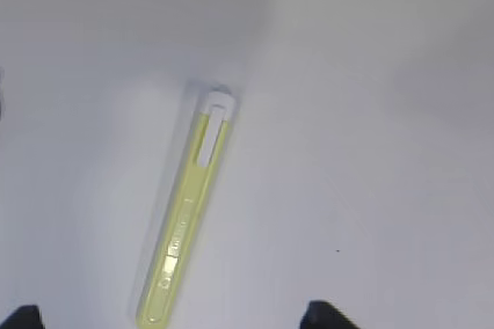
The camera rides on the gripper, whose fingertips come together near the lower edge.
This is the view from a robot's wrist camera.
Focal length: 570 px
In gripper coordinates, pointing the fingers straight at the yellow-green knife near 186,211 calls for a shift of 0.5 inches right and 1.9 inches down.
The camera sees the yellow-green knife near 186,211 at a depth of 11.0 inches.
